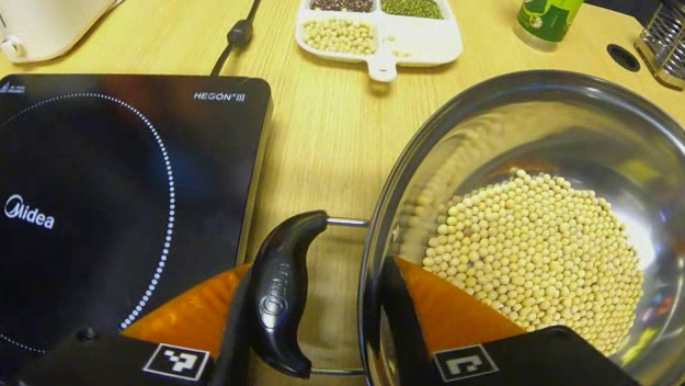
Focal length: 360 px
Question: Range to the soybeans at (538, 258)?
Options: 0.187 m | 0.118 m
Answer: 0.187 m

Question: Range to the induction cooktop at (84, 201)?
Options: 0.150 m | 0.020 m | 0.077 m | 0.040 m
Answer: 0.150 m

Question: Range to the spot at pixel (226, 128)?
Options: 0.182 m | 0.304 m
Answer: 0.182 m

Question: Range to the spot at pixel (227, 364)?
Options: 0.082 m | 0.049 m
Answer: 0.082 m

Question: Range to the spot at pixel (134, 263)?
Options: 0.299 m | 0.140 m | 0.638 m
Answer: 0.140 m

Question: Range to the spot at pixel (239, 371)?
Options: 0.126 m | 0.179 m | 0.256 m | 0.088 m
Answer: 0.088 m

